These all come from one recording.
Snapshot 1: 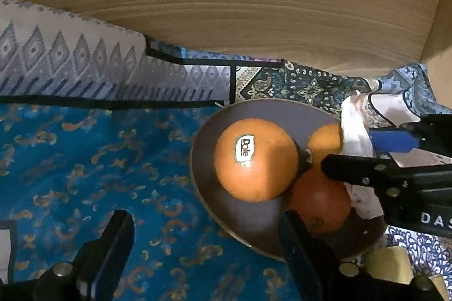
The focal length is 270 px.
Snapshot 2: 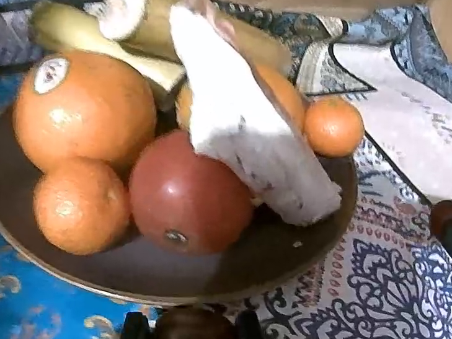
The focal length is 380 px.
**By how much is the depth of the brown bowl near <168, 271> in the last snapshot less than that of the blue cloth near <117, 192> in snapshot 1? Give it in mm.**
66 millimetres

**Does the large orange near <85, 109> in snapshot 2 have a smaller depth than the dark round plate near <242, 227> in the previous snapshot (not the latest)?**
Yes

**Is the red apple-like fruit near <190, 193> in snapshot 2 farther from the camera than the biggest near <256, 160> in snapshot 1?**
No

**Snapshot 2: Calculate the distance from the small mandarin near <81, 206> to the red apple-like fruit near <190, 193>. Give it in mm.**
About 38 millimetres

